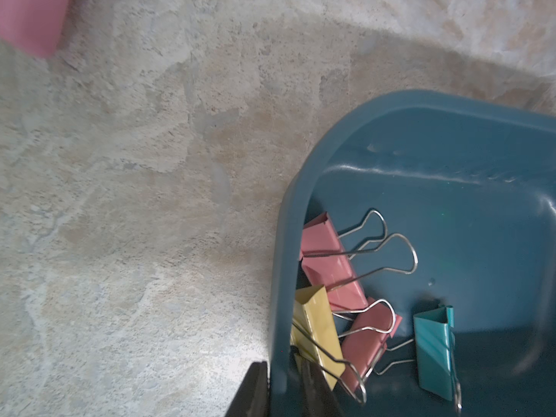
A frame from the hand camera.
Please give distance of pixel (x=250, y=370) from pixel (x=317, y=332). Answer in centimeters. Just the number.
5.3
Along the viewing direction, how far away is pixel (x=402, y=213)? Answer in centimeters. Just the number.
15.4
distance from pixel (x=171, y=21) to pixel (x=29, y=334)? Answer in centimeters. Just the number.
15.2
